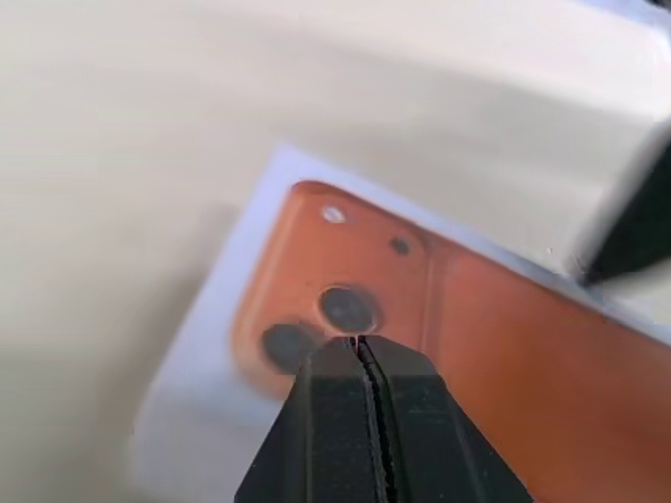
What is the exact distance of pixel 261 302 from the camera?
0.13m

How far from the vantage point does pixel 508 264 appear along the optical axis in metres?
0.17

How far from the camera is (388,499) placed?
0.199 ft

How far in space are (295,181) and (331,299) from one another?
41 millimetres

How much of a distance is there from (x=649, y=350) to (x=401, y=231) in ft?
0.25

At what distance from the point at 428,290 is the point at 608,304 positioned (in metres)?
0.06

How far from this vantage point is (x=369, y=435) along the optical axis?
0.219ft

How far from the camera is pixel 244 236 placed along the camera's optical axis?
0.485 feet

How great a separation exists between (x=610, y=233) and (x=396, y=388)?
0.369ft

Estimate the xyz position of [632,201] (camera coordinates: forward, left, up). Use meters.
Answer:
(0.161, -0.074, 0.012)

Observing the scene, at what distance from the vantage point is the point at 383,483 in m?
0.06

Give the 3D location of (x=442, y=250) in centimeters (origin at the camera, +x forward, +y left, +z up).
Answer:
(16.7, -2.8, 0.0)

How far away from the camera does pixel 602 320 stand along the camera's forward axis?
173mm

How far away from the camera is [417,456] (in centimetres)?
6.4

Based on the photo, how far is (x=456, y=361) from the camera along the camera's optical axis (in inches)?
5.59

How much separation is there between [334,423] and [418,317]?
8.2 cm

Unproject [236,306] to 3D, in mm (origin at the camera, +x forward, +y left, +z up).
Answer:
(130, 21, -12)

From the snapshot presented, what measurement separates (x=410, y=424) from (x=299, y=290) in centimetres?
7.4
